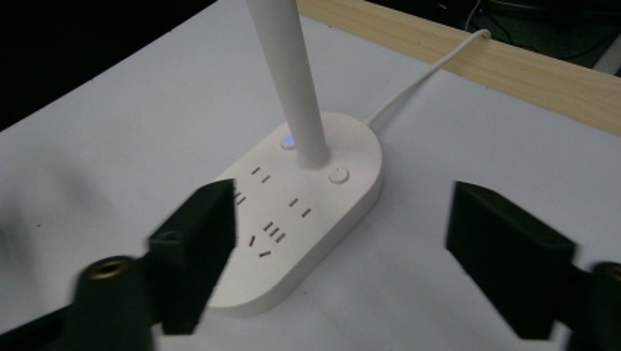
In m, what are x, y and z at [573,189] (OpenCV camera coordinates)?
(0.187, 0.010, 0.224)

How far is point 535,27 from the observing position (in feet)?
4.574

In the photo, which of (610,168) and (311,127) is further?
(610,168)

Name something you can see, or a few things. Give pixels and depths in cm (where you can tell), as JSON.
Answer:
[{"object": "white upright tube", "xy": [293, 72], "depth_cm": 17.0}, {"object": "wooden strip", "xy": [527, 72], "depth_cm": 30.5}, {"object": "white cord", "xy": [450, 56]}, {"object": "small blue light", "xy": [290, 141]}]

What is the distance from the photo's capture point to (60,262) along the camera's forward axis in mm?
268

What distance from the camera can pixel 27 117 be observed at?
40.0 cm

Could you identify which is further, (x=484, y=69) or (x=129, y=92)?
(x=129, y=92)

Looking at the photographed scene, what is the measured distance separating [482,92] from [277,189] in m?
0.208

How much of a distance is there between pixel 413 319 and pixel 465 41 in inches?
11.27

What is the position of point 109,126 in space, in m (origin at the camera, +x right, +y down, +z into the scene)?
(-0.229, -0.056, 0.361)

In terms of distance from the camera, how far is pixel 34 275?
0.266m

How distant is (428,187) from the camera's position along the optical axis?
0.807 ft

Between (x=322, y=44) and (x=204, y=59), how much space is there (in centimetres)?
15.2

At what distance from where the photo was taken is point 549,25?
1.378m

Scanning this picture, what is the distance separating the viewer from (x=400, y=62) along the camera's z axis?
332mm

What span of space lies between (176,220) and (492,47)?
1.233ft

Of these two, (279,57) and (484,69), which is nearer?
(279,57)

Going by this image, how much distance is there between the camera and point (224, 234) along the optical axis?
0.298 feet
